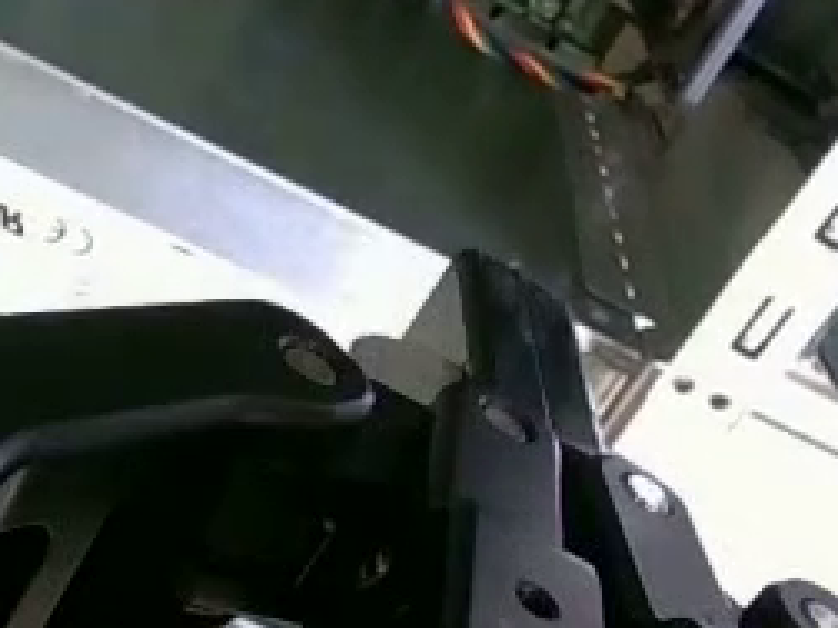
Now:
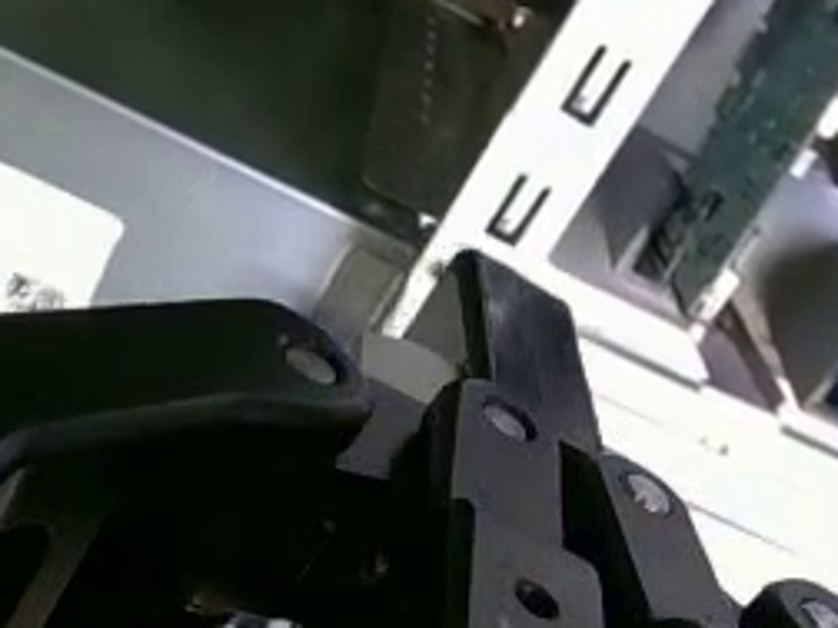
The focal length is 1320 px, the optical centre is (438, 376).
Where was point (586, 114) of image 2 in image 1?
[836, 241]
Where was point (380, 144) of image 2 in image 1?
[592, 247]
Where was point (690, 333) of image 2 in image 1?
out of view
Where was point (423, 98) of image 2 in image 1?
[605, 187]
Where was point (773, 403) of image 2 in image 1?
out of view
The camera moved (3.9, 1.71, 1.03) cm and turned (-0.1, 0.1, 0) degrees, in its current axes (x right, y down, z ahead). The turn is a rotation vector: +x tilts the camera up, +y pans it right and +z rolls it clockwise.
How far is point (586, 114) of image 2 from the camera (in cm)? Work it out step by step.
Same point in image 1: (836, 241)
Lens distortion: small
Corrected for the turn = (836, 241) rotated by (0.1, -0.1, 0) degrees = (834, 239)
Parallax in x = 834 − 586 = 248 px
Pixels from centre = 834 − 438 = 396 px
Depth = (focal length × move right − pixels from centre × move ahead) ÷ parallax = (1320 × 3.9 − 396 × 1.03) ÷ 248 = (5148 − 407.88) ÷ 248 = 4740.12 ÷ 248 = 19.1 cm
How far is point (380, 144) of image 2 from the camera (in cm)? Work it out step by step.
Same point in image 1: (592, 247)
Lens distortion: small
Corrected for the turn = (592, 247) rotated by (0.1, -0.1, 0) degrees = (590, 245)
Parallax in x = 590 − 380 = 210 px
Pixels from centre = 590 − 438 = 152 px
Depth = (focal length × move right − pixels from centre × move ahead) ÷ parallax = (1320 × 3.9 − 152 × 1.03) ÷ 210 = (5148 − 156.56) ÷ 210 = 4991.44 ÷ 210 = 23.8 cm
